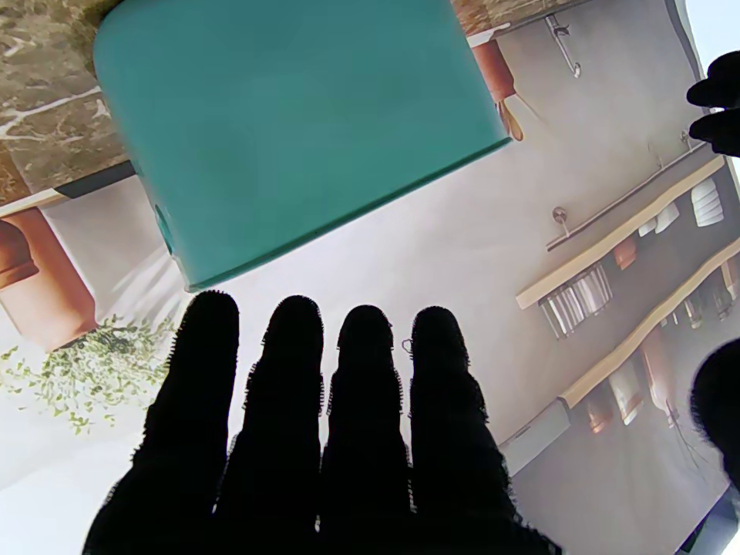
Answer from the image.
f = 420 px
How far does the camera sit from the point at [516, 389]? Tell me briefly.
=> Estimated at 738 millimeters.
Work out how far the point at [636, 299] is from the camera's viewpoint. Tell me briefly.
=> Roughly 861 millimeters.
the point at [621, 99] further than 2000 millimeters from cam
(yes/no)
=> No.
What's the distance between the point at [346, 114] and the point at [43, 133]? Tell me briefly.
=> Around 234 millimeters, point to point.
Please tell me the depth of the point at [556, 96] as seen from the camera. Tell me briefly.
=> 786 millimeters or so.
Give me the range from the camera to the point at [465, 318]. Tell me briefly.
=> Around 701 millimeters.
